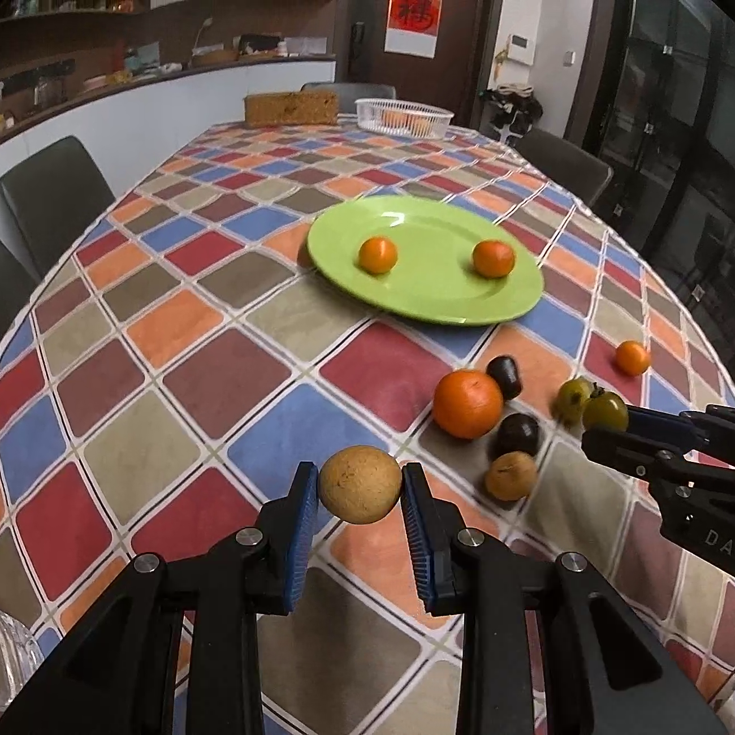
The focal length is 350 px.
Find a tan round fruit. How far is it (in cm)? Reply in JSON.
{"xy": [361, 478], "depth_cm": 10.8}
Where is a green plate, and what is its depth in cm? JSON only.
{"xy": [433, 284], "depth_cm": 28.2}
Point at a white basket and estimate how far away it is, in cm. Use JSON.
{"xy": [377, 116], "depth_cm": 66.8}
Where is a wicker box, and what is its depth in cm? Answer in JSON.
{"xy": [279, 108], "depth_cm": 68.6}
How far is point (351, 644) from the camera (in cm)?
12.6
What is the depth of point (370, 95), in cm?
95.3
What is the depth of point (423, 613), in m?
0.14
